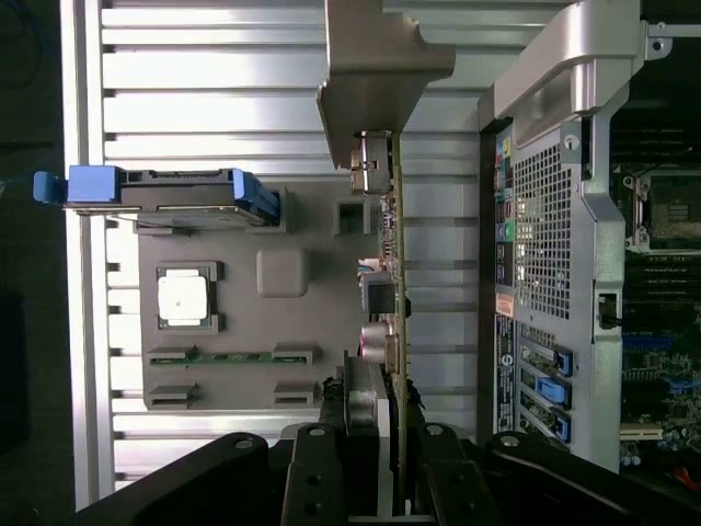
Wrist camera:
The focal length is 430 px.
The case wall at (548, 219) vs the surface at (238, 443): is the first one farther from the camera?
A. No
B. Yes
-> B.
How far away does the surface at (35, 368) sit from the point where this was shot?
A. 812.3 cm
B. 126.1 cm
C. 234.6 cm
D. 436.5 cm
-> B.
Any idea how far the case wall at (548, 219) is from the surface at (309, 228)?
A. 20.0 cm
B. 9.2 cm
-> A.
